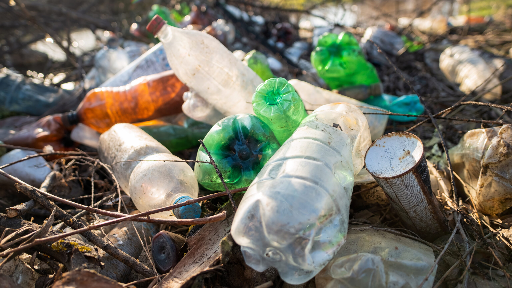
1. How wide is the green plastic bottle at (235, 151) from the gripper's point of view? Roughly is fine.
11 centimetres
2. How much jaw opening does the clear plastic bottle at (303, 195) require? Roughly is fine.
10 centimetres
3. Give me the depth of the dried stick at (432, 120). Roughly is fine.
47 centimetres
